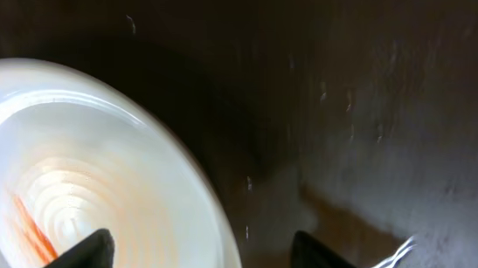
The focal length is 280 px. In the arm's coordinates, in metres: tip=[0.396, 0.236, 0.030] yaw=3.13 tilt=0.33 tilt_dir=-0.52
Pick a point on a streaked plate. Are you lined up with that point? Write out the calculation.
Streaked plate: at (99, 176)
Where the gripper would land: (222, 198)
Gap right in the picture ≈ -0.062 m
Gap up in the picture ≈ 0.003 m
Picture right, in the arm's axes = (cos(yaw), sin(yaw)) = (cos(3.13), sin(3.13)) = (-1.000, 0.012)
Picture up, in the arm's axes = (-sin(yaw), cos(yaw)) = (-0.012, -1.000)
Move = gap right × picture right + gap up × picture up = -0.062 × (-1.000, 0.012) + 0.003 × (-0.012, -1.000) = (0.062, -0.004) m
Goal = tip + move = (0.396, 0.236) + (0.062, -0.004) = (0.458, 0.232) m
Length of the move = √(0.062² + (-0.004)²) = 0.062 m
Lined up (within 0.02 m)? 0.062 ≥ 0.02, so no
